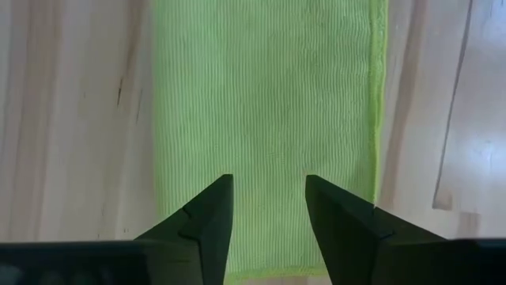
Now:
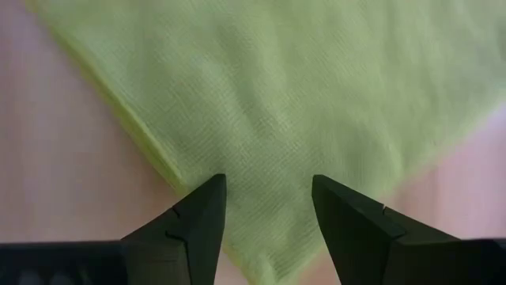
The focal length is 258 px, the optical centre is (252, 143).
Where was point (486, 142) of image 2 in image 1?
hidden
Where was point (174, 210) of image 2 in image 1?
on the gripper
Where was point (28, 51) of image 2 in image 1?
[126, 164]
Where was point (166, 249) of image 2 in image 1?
on the gripper
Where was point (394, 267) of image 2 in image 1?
on the gripper
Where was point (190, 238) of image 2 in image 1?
on the gripper
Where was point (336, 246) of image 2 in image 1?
on the gripper
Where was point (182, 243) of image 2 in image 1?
on the gripper
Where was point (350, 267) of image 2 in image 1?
on the gripper
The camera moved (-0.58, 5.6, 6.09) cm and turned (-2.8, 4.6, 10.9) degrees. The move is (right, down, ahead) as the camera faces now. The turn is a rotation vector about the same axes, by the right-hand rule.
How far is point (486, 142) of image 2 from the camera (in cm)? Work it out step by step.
Same point in image 1: hidden, so can't triangulate
Depth by eye: about 14.8 cm
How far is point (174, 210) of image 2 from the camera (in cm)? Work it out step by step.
Same point in image 1: it moves with the camera, so can't triangulate
Depth by eye: about 7.2 cm
